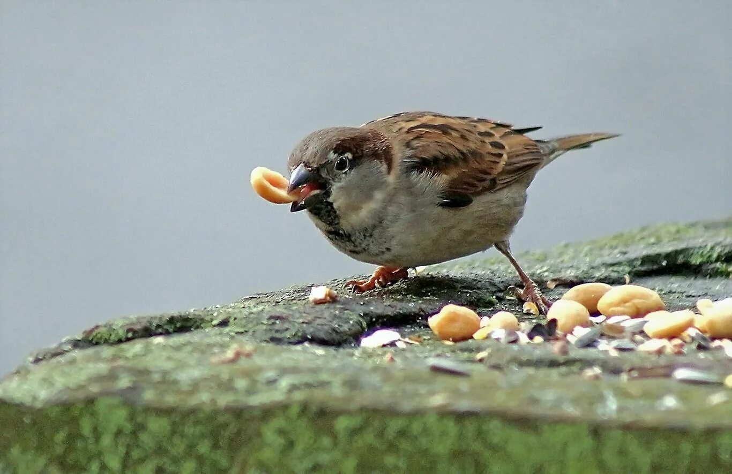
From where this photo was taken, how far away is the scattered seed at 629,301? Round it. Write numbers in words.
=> forty-four centimetres
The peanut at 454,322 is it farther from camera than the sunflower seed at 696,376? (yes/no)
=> yes
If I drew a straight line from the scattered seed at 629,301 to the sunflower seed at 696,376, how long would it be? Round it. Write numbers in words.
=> ten centimetres
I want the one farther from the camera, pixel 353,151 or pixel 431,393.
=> pixel 353,151
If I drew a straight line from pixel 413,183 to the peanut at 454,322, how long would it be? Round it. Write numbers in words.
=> nine centimetres
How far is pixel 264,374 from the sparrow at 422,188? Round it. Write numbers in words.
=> sixteen centimetres
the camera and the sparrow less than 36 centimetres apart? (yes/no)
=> no
